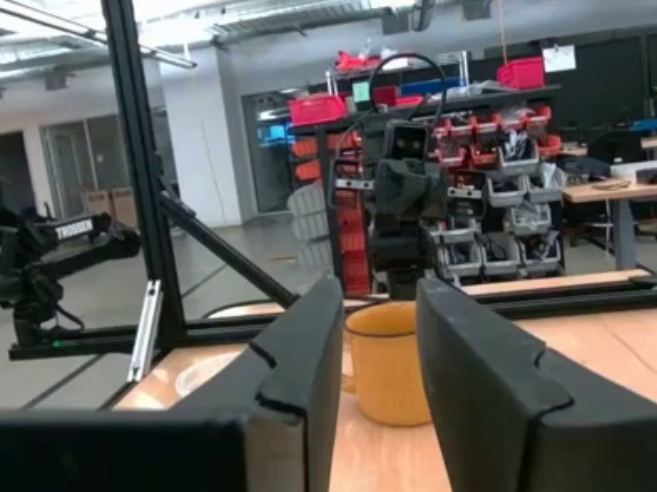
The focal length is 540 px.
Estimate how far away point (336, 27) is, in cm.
548.3
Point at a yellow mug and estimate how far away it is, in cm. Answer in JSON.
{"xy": [381, 365], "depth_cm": 50.4}
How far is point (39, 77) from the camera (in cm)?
524.2
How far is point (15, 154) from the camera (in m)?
5.215
